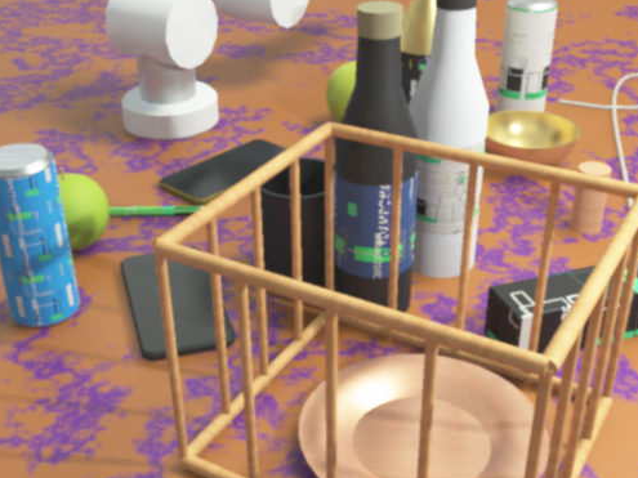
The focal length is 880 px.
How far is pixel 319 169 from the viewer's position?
2.391 ft

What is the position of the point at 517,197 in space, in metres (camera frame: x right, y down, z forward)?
(0.189, -0.039, 0.851)

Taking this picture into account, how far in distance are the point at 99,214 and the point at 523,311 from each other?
36.4cm

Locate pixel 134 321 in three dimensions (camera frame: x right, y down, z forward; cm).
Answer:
(-14.0, 6.3, 66.4)

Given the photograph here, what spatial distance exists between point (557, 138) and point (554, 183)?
41.5 centimetres

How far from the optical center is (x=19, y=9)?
147.0cm

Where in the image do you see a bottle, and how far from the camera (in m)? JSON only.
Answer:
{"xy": [374, 166], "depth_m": 0.609}

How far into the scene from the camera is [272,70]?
1.183 meters

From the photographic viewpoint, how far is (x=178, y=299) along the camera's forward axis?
0.688 metres

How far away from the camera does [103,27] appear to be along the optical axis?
137.0 centimetres

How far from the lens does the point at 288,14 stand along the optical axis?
1097mm

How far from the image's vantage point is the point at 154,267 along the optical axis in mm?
730

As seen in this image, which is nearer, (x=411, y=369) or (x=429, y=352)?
(x=429, y=352)

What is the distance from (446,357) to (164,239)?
0.239 m

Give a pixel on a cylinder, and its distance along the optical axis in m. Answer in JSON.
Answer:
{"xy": [589, 201], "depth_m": 0.773}

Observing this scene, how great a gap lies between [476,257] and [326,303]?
366 mm

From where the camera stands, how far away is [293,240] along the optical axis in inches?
23.43
